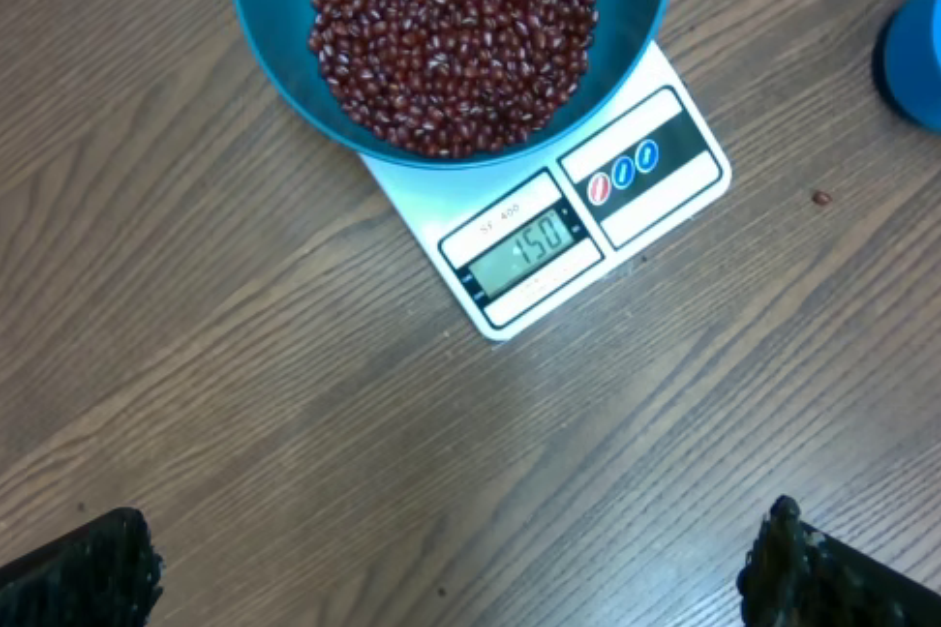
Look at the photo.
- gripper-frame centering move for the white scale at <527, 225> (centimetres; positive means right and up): [3.3, -2.5]
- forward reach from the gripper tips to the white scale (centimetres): 24.0
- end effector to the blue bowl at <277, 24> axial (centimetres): 22.2
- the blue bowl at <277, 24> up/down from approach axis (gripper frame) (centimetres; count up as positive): 6.9
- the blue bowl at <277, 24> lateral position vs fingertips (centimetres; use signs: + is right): -7.8
